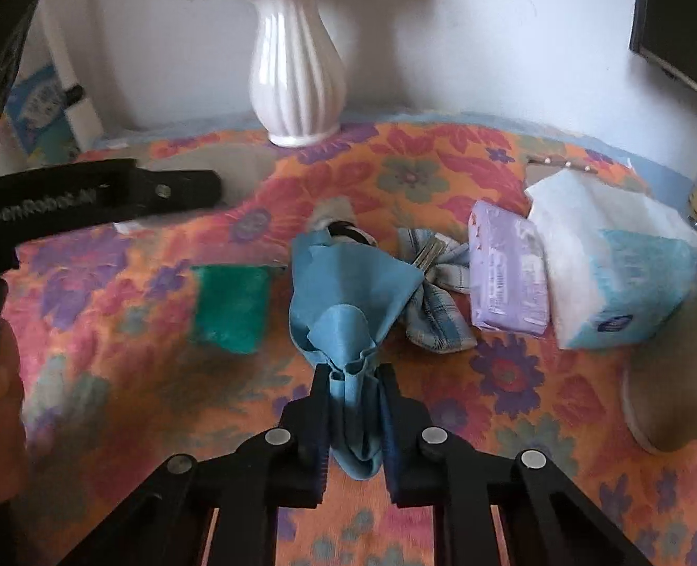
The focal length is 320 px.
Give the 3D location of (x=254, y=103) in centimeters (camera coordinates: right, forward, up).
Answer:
(-9.0, 26.4, 17.2)

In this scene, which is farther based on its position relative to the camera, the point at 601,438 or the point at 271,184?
the point at 271,184

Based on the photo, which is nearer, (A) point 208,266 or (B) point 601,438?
(B) point 601,438

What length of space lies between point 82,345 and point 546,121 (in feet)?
1.780

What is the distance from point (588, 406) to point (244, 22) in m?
0.483

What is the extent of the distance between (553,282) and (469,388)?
7.4cm

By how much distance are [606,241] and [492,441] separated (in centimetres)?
10.5

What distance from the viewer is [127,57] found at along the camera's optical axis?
0.303m

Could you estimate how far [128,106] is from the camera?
0.372 meters

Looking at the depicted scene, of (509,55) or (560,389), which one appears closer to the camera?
(560,389)

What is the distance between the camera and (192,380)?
147 mm

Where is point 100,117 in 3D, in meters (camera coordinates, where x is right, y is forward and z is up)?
(-0.388, 0.344, 0.262)

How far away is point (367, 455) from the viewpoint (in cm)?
9.6

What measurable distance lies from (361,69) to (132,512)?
0.425 m

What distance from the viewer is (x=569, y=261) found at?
0.433 feet

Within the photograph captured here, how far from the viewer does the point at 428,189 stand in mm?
234

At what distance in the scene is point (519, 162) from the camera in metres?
0.256

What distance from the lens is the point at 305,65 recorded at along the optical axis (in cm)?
22.8

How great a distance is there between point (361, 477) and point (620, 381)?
0.147 m

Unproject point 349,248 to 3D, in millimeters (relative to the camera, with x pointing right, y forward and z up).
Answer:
(0, 153, 16)

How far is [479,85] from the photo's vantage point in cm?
32.1

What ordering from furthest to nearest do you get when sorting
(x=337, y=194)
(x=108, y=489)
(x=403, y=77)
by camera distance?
(x=403, y=77), (x=337, y=194), (x=108, y=489)

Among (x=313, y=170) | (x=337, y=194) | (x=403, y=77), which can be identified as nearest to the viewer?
(x=337, y=194)
